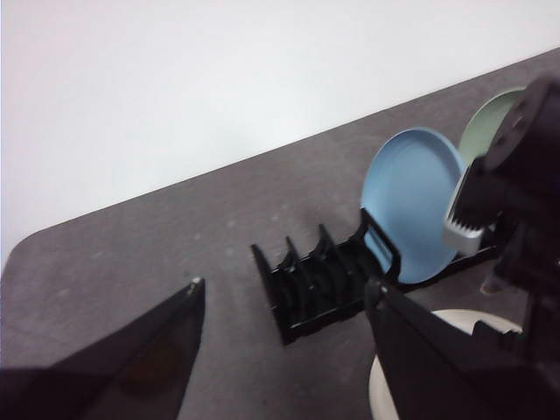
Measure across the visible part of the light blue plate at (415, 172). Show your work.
Physical size ≈ 20.1 cm
Opposite edges: (402, 282), (418, 128)
Size in pixels = √((418 − 402)² + (282 − 128)²) = 155 px
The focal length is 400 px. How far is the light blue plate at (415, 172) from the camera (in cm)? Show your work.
Distance from the camera = focal length × physical size ÷ size in pixels = 400 × 20.1 ÷ 155 = 51.9 cm
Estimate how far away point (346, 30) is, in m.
0.80
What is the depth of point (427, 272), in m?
0.49
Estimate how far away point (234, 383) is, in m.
0.49
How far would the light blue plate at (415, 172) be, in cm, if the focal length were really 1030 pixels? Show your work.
Distance from the camera = focal length × physical size ÷ size in pixels = 1030 × 20.1 ÷ 155 = 133.6 cm
